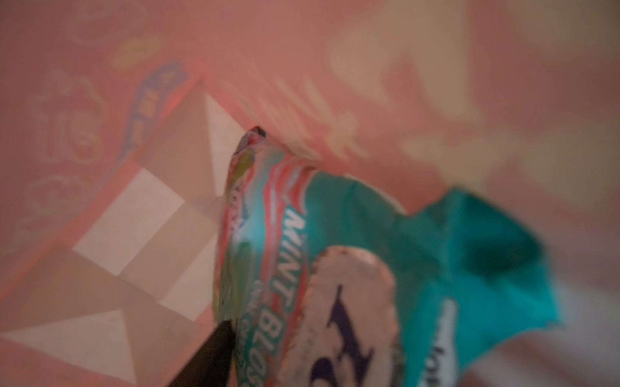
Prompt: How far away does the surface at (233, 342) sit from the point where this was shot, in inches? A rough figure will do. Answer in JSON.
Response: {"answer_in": 3}

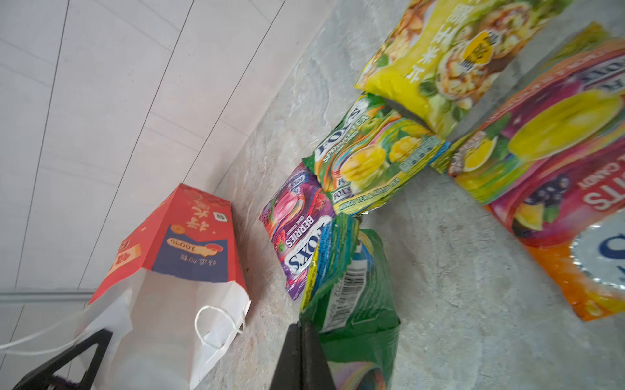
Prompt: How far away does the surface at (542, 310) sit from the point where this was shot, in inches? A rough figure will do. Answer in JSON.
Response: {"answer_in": 6}

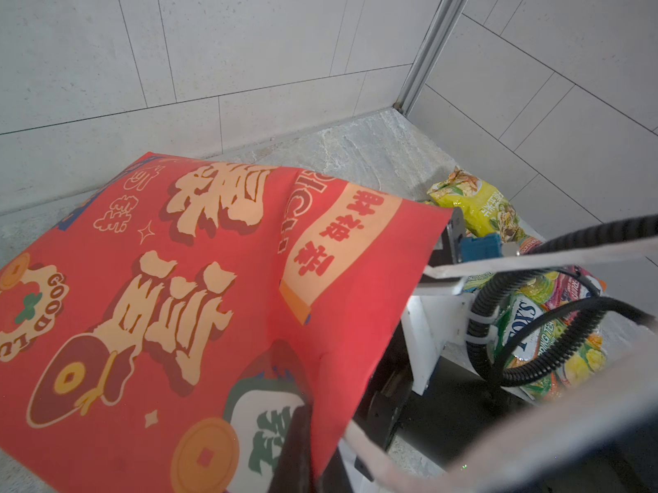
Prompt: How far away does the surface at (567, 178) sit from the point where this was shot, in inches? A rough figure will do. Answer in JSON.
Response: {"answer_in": 22}

